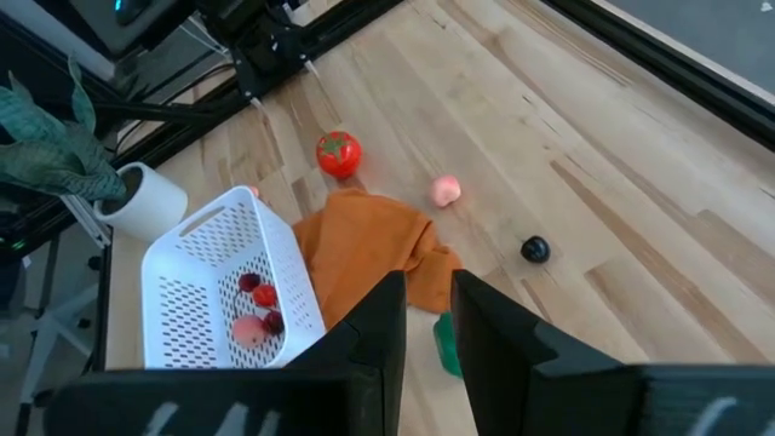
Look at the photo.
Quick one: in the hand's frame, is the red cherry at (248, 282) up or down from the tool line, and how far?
164 mm down
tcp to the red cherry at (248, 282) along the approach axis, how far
285 mm
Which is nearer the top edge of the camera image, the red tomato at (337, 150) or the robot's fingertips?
the red tomato at (337, 150)
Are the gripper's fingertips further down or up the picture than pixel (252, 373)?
up
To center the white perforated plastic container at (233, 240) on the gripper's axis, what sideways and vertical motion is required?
201 mm left and 130 mm down
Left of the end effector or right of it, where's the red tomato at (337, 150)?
left
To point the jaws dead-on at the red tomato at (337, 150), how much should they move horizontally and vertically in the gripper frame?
79 mm left and 32 mm down
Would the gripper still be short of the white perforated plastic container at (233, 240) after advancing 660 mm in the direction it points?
nope
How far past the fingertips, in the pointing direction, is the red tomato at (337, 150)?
361 mm
